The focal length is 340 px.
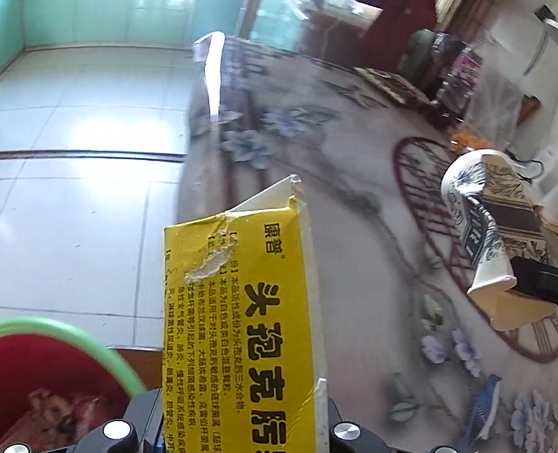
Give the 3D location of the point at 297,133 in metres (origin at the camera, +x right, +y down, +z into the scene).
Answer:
(0.026, -0.117, 0.414)

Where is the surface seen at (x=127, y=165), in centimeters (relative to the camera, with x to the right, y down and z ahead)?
(-62.0, -27.4, 131.0)

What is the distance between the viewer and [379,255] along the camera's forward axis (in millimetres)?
320

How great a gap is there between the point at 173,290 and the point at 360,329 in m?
0.21

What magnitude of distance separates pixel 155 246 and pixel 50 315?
0.43 metres

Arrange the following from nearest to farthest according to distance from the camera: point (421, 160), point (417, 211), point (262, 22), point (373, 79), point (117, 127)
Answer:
point (417, 211), point (421, 160), point (373, 79), point (262, 22), point (117, 127)

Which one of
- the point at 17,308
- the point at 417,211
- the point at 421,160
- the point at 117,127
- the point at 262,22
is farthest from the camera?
the point at 117,127

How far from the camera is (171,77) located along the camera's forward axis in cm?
192.6

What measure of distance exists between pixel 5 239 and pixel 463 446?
1.33 meters

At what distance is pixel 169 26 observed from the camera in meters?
2.08

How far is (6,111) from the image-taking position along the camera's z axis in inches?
52.66

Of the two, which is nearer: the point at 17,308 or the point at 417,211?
the point at 417,211

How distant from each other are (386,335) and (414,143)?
1.291 feet

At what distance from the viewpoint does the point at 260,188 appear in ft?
1.06

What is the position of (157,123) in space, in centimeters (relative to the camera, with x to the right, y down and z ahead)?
(-58.2, -52.8, 155.5)

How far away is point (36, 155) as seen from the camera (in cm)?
120.0

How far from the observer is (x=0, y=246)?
0.89 metres

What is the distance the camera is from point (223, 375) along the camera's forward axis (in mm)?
71

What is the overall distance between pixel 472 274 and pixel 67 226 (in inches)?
46.76

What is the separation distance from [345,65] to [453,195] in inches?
44.58

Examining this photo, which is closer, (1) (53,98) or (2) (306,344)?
(2) (306,344)

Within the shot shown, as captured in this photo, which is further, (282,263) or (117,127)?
(117,127)

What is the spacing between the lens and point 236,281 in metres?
0.08
